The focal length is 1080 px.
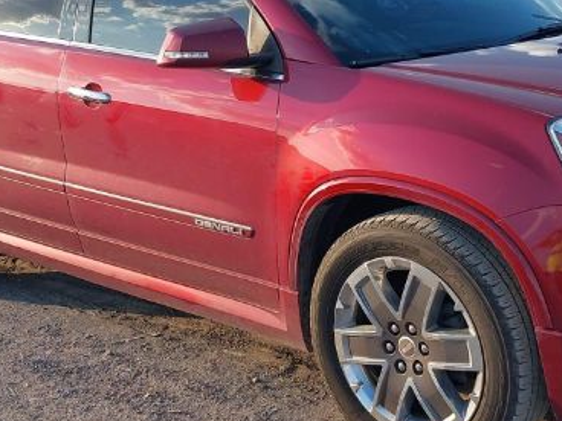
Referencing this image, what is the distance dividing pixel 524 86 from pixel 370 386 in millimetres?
1113

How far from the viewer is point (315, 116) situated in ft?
11.6

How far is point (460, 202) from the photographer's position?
315 cm

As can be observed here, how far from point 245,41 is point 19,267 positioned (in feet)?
9.11

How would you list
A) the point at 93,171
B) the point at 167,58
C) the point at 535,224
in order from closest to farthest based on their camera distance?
the point at 535,224
the point at 167,58
the point at 93,171

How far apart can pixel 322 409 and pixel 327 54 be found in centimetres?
133

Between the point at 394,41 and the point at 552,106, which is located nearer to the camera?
the point at 552,106

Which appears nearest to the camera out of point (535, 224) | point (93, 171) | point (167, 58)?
point (535, 224)

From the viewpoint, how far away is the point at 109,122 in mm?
4208

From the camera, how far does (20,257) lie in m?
5.06

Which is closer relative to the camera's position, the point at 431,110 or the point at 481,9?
the point at 431,110

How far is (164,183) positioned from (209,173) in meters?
0.26

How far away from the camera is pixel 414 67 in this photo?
3.53m

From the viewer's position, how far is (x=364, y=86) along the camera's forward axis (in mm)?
3464

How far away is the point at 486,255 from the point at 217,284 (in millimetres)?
1240

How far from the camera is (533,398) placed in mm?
3191

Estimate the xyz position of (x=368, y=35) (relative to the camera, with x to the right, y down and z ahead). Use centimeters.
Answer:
(31, -62, 378)

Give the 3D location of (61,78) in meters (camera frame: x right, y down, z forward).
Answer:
(-0.88, -0.53, 4.40)

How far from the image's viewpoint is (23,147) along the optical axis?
4652mm

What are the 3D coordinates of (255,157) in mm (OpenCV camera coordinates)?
(-85, -182, 3714)

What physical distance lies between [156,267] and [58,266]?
746mm

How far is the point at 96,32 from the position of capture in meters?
4.35
